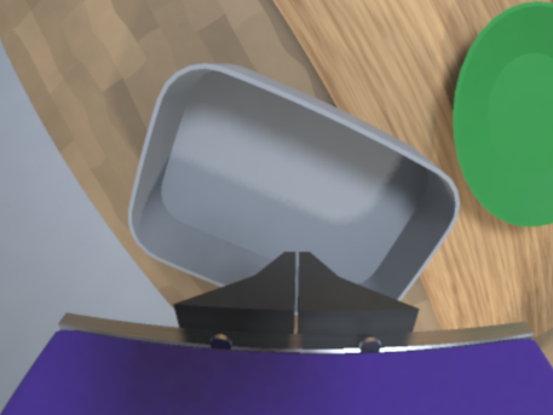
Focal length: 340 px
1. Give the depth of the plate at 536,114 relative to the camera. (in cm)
18.7
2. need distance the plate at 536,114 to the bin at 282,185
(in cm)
19.4
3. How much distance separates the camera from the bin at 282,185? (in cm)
22.8
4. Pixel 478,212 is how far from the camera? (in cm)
22.6
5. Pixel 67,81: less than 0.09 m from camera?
Nope.
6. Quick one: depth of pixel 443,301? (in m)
0.261
